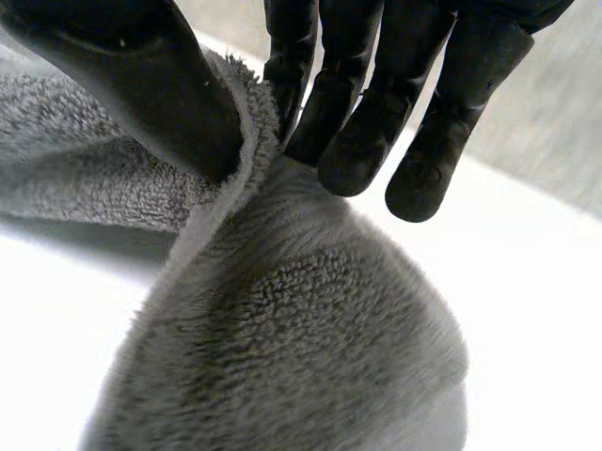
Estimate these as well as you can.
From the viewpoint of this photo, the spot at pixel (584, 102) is five hundred nineteen millimetres away.
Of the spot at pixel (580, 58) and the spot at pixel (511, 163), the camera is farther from the spot at pixel (511, 163).
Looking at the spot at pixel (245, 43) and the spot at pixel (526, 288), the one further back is the spot at pixel (245, 43).
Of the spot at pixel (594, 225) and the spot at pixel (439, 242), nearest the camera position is the spot at pixel (439, 242).
